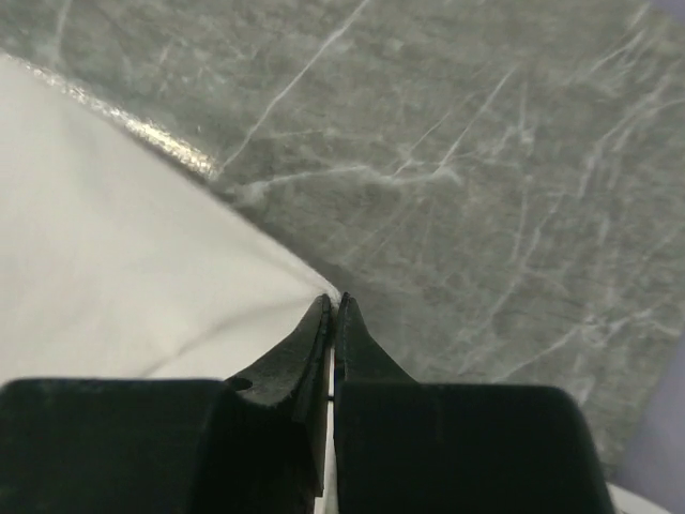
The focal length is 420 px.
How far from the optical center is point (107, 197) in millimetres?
274

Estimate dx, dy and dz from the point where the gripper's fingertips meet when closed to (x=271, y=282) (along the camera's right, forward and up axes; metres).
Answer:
(-0.050, 0.145, -0.001)

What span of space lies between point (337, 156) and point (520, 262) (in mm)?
163

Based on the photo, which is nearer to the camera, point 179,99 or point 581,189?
point 179,99

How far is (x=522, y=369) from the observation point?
1.101 ft

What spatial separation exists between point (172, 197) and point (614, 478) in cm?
42.2

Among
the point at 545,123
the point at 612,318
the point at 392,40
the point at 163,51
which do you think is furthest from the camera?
the point at 612,318

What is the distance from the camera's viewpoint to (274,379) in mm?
78

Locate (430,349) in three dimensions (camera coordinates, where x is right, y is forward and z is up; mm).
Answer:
(61, 322, -73)

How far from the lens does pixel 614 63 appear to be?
1.072 ft

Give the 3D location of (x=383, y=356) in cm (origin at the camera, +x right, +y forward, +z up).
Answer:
(0.7, 9.3, -2.2)

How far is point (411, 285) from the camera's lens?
0.316 metres

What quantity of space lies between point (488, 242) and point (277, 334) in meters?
0.172

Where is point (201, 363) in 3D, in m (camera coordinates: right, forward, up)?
(-0.104, 0.293, -0.076)

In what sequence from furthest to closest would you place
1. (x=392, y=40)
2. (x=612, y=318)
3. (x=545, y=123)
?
(x=612, y=318), (x=545, y=123), (x=392, y=40)

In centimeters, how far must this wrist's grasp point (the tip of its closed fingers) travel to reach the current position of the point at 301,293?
15.2

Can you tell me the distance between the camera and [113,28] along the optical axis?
27.2 cm

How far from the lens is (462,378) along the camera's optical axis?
328mm

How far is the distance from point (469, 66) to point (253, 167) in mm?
175

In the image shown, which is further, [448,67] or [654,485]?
[654,485]

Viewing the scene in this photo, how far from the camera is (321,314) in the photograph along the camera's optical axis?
125 mm

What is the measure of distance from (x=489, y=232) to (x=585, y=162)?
0.097m

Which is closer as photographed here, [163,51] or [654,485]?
[163,51]

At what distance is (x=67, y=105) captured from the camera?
0.270m

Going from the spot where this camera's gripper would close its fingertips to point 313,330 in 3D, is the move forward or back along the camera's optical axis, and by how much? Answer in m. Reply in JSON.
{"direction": "back", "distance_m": 0.040}

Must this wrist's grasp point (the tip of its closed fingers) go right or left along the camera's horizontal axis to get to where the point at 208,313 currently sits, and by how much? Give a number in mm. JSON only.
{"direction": "left", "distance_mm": 92}

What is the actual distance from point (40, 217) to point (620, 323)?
43.9cm
